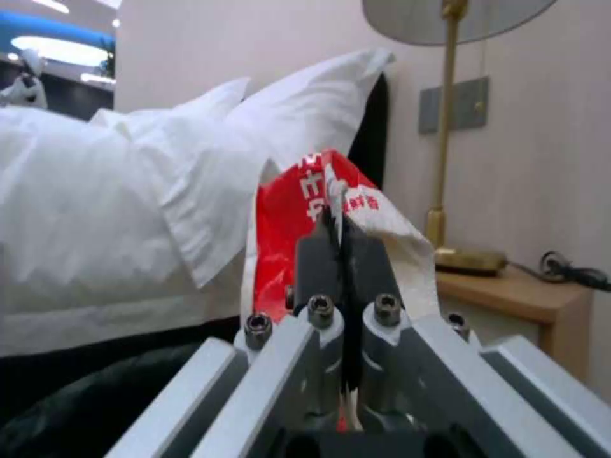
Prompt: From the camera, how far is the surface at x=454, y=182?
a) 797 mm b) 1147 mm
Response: a

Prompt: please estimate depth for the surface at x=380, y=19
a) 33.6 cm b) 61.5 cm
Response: b

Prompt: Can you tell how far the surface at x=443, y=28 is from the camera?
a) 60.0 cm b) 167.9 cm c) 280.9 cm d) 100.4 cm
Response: a

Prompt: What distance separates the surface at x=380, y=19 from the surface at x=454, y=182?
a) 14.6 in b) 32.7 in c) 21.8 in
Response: a

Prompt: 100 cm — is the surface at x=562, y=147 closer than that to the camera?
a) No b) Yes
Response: b

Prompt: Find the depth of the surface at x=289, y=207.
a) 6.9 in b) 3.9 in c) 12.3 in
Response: a

